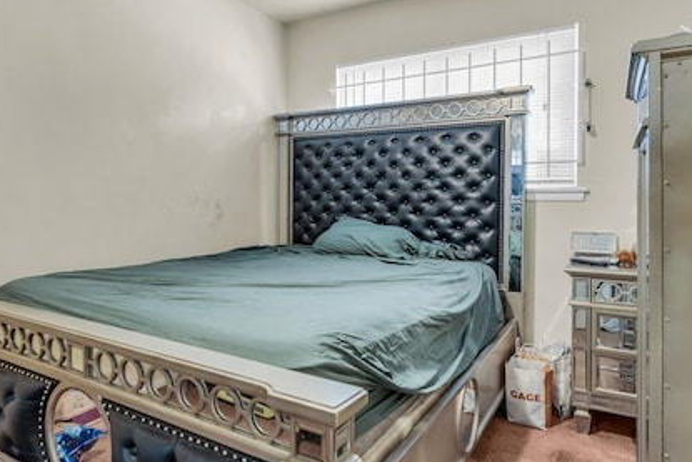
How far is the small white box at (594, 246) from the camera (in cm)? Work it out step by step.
Opposite edges: (569, 248), (618, 248)
Real span ≈ 26.5 cm
Apparent span = 618 − 569 = 49 px
Focal length ≈ 480 px
Depth = focal length × real span ÷ apparent span = 480 × 26.5 ÷ 49 = 259.6 cm
